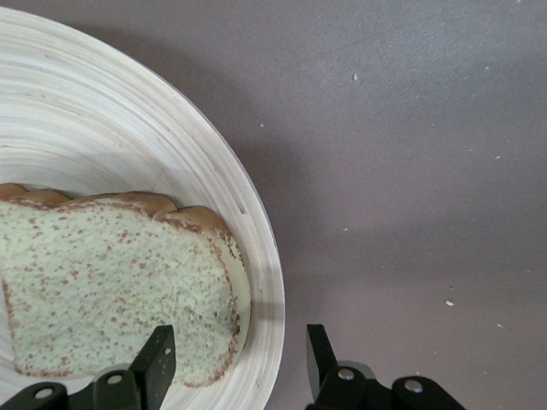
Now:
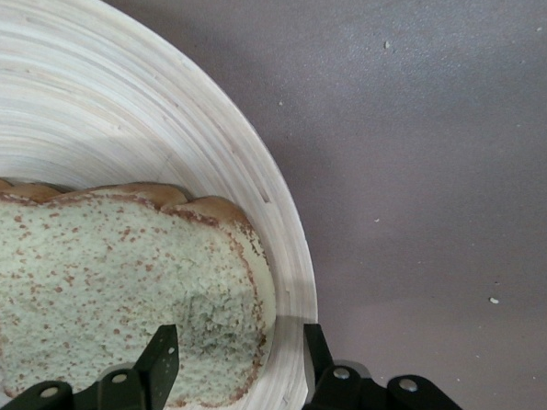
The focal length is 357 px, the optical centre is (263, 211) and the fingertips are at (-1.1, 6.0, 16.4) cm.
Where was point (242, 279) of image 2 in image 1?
[220, 278]
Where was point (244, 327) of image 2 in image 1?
[221, 319]
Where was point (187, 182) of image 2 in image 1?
[176, 193]
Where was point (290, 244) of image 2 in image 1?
[262, 248]
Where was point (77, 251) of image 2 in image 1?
[82, 249]
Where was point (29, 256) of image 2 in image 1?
[41, 252]
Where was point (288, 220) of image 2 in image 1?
[260, 228]
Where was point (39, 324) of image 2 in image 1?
[47, 311]
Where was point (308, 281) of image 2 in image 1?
[277, 281]
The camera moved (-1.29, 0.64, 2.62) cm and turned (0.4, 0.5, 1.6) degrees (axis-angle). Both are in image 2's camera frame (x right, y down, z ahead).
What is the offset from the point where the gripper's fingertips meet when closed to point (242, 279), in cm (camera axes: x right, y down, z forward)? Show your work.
In image 1: (220, 278)
Lens distortion: small
Without the rotation = (220, 278) rotated by (-0.4, -0.5, -1.6) degrees = (219, 282)
Shift in x = 219 - 242 = -23 px
Pixels from centre = 219 - 263 = -44 px
Depth = (focal length * move right - pixels from centre * move ahead) / shift = (357 * (-1.29) - (-44) * 2.62) / (-23) = (-460.53 - (-115.28)) / (-23) = -345.25 / (-23) = 15.0 cm
Right of the camera = (x - centre x) * depth / focal length = (242 - 263) * 15.0 / 357 = -0.9 cm
Down from the camera = (y - centre y) * depth / focal length = (279 - 211) * 15.0 / 357 = 2.9 cm
Offset = (right, down, depth) - fingertips = (-0.9, 2.9, 15.0) - (-1.1, 6.0, 16.4) = (0.2, -3.1, -1.4) cm
Between the fingers? no
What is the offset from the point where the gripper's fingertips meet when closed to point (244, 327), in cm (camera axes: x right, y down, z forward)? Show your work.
In image 1: (221, 319)
Lens distortion: small
Without the rotation = (221, 319) rotated by (-0.4, -0.5, -1.6) degrees = (221, 323)
Shift in x = 221 - 244 = -23 px
Pixels from centre = 221 - 263 = -42 px
Depth = (focal length * move right - pixels from centre * move ahead) / shift = (357 * (-1.29) - (-42) * 2.62) / (-23) = (-460.53 - (-110.04)) / (-23) = -350.49 / (-23) = 15.2 cm
Right of the camera = (x - centre x) * depth / focal length = (244 - 263) * 15.2 / 357 = -0.8 cm
Down from the camera = (y - centre y) * depth / focal length = (327 - 211) * 15.2 / 357 = 4.9 cm
Offset = (right, down, depth) - fingertips = (-0.8, 4.9, 15.2) - (-1.1, 6.0, 16.4) = (0.3, -1.1, -1.2) cm
Between the fingers? maybe
